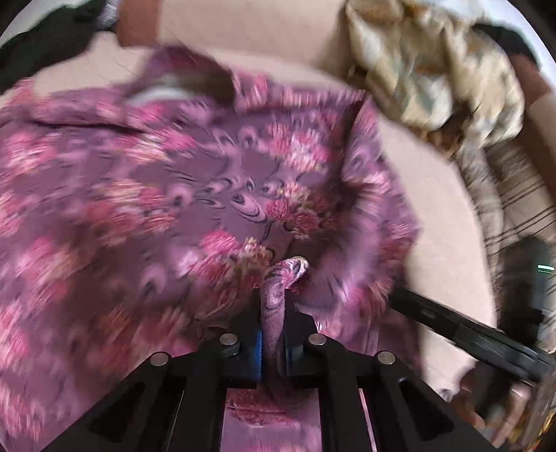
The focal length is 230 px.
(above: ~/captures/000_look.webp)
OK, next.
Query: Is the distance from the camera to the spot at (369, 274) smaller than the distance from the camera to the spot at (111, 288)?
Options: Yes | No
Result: No
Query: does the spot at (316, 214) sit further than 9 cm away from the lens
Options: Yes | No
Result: Yes
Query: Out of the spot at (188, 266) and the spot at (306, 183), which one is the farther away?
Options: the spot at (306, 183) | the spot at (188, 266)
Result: the spot at (306, 183)
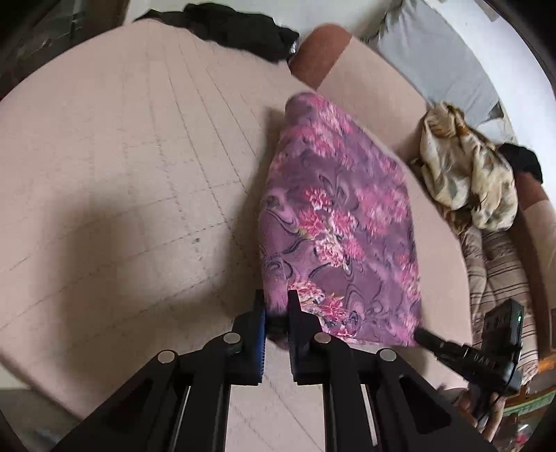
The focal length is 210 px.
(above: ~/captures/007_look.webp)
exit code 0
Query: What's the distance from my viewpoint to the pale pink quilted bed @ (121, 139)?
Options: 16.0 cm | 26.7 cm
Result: 16.0 cm
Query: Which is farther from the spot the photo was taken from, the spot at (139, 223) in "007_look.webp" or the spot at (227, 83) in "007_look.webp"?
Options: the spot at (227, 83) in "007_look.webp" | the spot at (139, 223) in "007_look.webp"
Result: the spot at (227, 83) in "007_look.webp"
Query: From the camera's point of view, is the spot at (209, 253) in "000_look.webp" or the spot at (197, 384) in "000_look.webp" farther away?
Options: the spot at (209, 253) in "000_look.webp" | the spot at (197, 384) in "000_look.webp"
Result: the spot at (209, 253) in "000_look.webp"
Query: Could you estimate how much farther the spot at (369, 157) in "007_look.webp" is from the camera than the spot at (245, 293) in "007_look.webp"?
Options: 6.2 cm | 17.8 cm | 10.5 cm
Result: 10.5 cm
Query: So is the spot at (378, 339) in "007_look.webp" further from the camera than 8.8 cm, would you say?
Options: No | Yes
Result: Yes
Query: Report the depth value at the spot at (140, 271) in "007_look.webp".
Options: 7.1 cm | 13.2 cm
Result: 13.2 cm
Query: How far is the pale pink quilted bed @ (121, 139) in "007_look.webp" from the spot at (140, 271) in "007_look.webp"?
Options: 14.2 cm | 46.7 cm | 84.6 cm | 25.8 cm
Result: 14.2 cm
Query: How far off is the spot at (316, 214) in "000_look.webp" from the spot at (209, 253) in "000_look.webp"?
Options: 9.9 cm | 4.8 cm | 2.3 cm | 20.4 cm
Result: 9.9 cm
